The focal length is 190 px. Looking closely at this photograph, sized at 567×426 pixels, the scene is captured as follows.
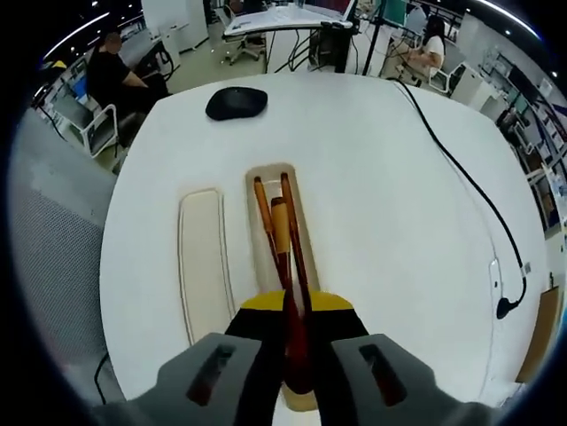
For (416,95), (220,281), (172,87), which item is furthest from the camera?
(172,87)

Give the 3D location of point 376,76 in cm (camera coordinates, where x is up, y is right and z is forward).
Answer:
(131.3, 84.0, 142.1)

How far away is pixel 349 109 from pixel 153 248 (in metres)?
0.338

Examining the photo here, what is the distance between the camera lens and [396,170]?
0.701ft

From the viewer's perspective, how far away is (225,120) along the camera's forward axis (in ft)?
0.821

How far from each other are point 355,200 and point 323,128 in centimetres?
11.5

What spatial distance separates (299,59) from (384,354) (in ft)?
6.813

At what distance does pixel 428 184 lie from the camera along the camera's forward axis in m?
0.207

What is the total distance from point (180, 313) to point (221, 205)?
12.5 cm

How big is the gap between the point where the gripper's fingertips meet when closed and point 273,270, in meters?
0.043

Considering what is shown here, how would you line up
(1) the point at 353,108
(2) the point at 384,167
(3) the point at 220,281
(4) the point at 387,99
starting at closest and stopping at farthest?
(3) the point at 220,281 → (2) the point at 384,167 → (1) the point at 353,108 → (4) the point at 387,99

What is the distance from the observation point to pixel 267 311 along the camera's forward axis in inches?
3.10

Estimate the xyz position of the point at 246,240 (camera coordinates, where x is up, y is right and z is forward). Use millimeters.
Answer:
(-32, -45, 174)

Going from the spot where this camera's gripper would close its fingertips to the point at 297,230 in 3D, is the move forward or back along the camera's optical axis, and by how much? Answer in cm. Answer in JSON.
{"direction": "forward", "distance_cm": 4.1}

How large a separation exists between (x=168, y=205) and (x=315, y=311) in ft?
0.659

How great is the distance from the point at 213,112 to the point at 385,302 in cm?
33.3

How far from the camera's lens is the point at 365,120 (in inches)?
10.02

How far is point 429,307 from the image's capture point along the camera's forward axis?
0.141 m

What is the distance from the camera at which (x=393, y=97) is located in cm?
30.0

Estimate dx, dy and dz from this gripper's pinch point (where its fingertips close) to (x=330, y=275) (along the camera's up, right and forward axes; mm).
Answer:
(-8, 22, 33)

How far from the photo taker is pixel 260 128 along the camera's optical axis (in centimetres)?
24.0

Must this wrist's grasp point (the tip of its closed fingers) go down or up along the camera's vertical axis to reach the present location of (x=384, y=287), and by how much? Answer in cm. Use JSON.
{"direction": "down", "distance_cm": 2.4}

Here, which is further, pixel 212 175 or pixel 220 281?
pixel 212 175

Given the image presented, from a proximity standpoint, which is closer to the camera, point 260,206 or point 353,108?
point 260,206

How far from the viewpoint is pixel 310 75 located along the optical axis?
0.316 m

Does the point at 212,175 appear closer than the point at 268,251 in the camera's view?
No

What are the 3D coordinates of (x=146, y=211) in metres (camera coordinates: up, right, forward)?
(-0.007, -0.188, 0.184)
